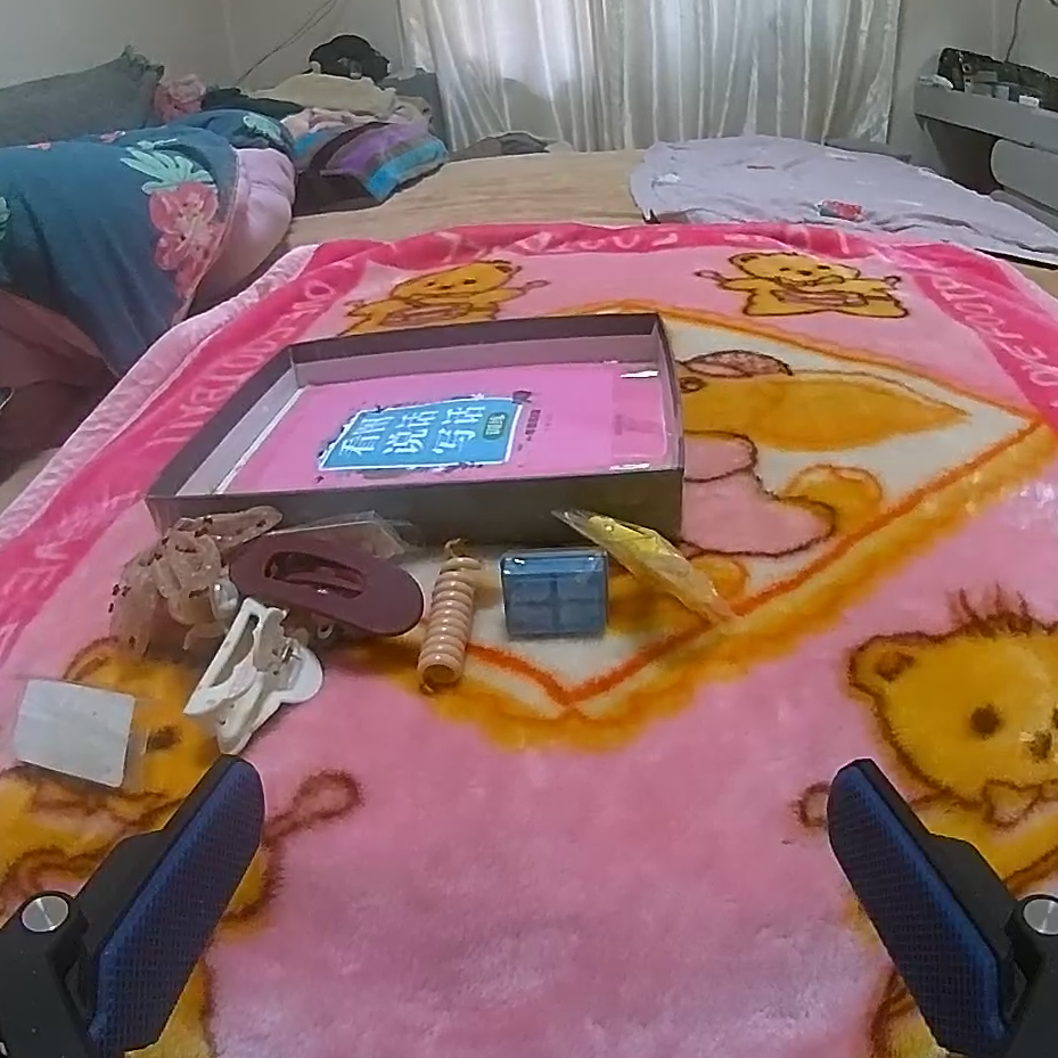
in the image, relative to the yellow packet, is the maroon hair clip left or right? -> left
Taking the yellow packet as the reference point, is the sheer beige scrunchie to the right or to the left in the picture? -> left
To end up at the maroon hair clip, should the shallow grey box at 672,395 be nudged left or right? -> left
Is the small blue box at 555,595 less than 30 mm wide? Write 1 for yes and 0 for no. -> 0
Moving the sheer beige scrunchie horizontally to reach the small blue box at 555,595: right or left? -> right
